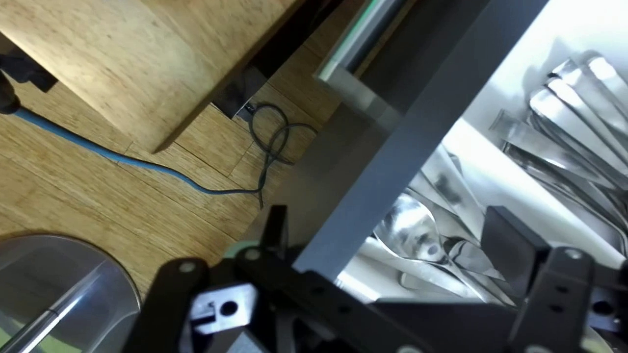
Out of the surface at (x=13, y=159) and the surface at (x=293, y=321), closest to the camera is the surface at (x=293, y=321).
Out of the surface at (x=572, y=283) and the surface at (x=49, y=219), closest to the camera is the surface at (x=572, y=283).
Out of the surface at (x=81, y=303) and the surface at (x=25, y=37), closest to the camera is the surface at (x=25, y=37).
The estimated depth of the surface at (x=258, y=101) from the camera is 967 millimeters.
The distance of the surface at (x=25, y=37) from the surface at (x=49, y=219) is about 994 millimeters.
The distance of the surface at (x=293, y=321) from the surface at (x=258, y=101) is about 916 millimeters.
